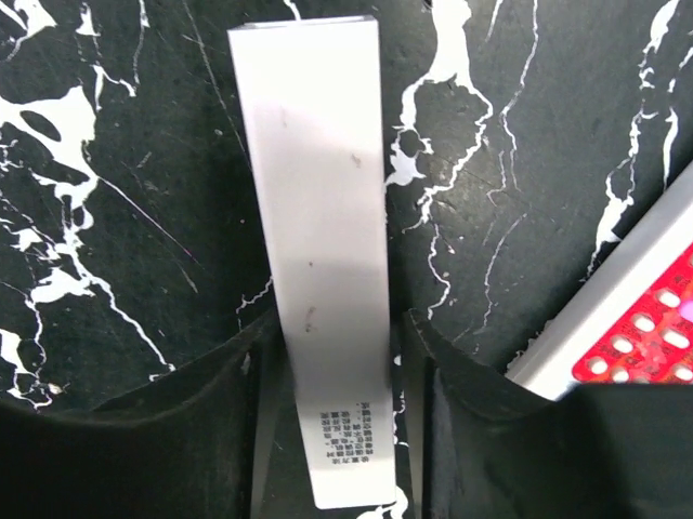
Operator: Tell me which of the surface at x=157, y=406 and the surface at x=219, y=355 is more distant from the lens.
Robot: surface at x=219, y=355
Operator: Tell me which of the surface at x=18, y=281 and the surface at x=304, y=207 is more distant from the lens.
Robot: surface at x=18, y=281
Operator: Tell me which of the surface at x=291, y=280 and the surface at x=29, y=282 is more distant from the lens.
Robot: surface at x=29, y=282
Operator: Depth reading at the surface at x=554, y=69? Measure in meters. No need to be exact.
Robot: 0.12
Operator: Distance between the surface at x=554, y=69 and the surface at x=291, y=280 please
Measure in meters. No need to be exact.
Robot: 0.08
